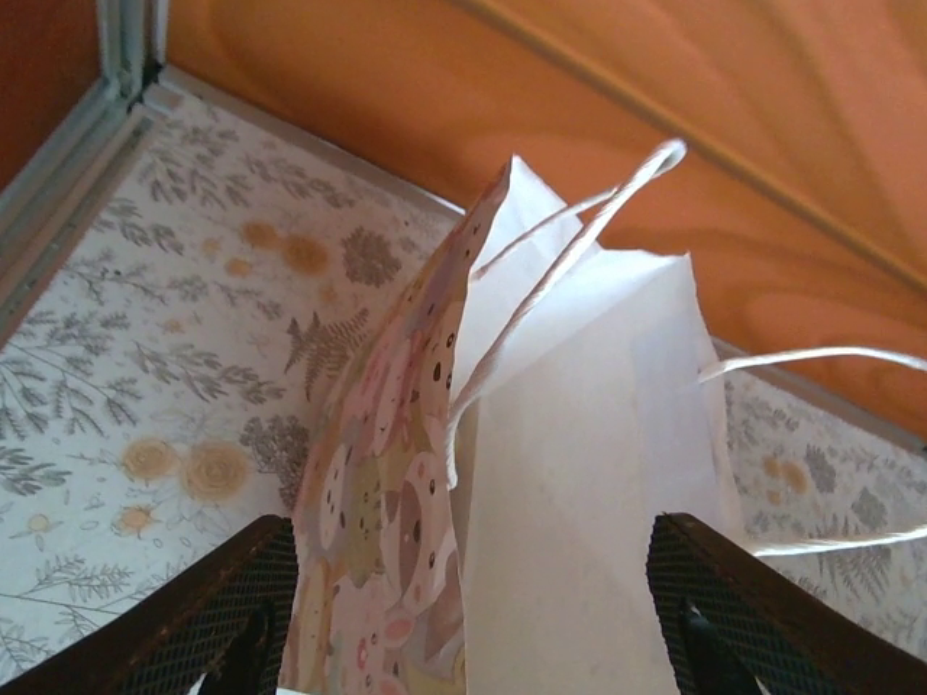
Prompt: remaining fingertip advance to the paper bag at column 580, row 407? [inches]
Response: 7.8

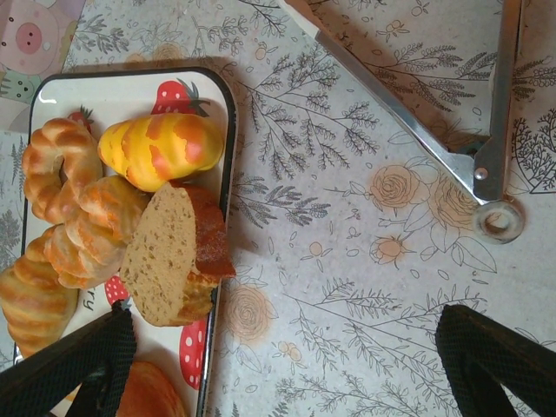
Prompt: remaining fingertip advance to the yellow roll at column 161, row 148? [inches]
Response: 6.4

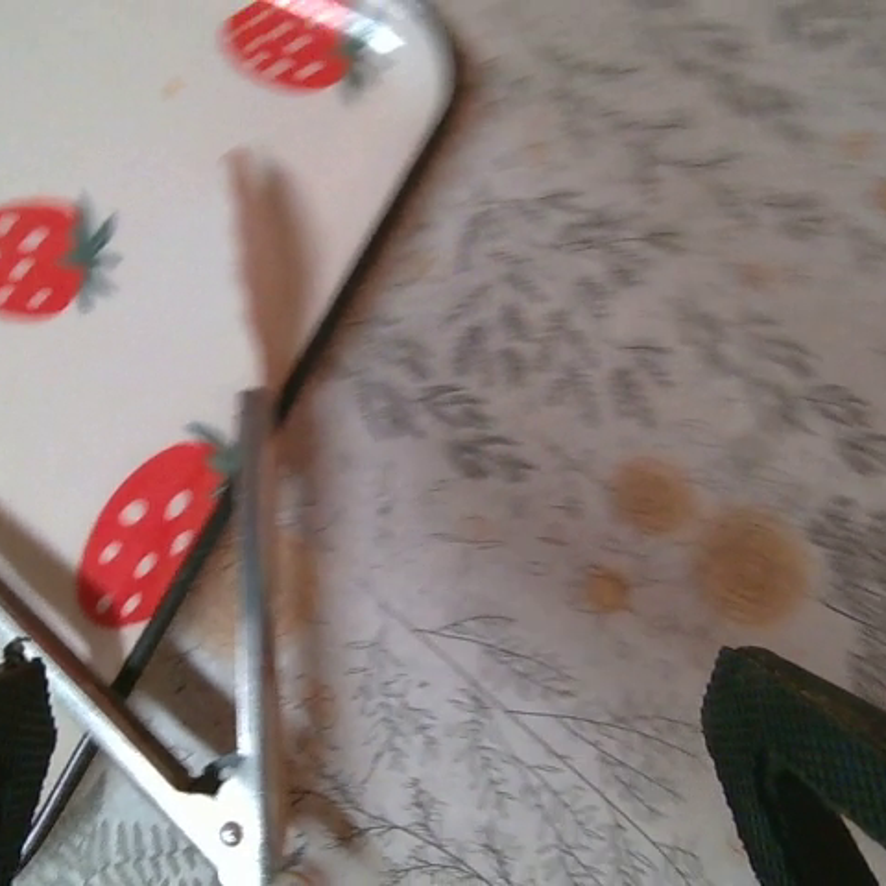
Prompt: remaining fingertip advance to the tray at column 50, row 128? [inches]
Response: 8.8

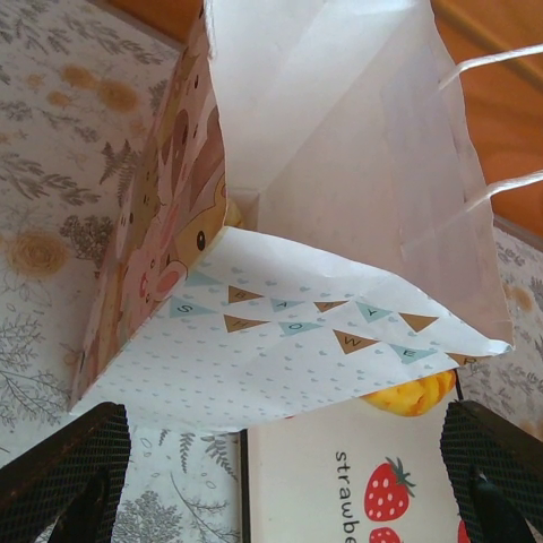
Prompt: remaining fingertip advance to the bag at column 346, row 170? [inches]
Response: 8.5

